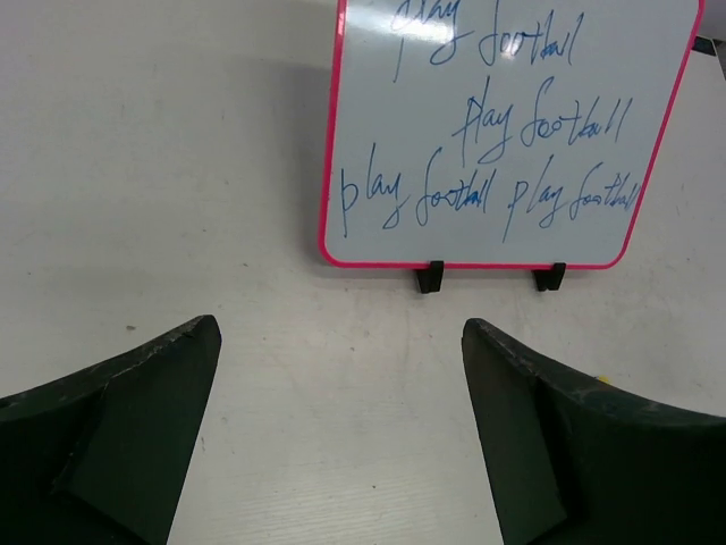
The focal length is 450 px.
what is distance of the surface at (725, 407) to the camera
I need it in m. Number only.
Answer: 0.532
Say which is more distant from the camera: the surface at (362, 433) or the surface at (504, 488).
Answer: surface at (362, 433)
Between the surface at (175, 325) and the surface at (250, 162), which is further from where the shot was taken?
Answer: surface at (250, 162)
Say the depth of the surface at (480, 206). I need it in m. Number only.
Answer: 0.416
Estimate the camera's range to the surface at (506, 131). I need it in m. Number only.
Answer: 0.397
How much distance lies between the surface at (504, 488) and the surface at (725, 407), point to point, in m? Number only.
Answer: 0.599
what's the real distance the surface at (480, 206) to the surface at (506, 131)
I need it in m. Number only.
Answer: 0.070
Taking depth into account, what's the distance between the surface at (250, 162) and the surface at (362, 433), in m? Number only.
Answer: 0.270
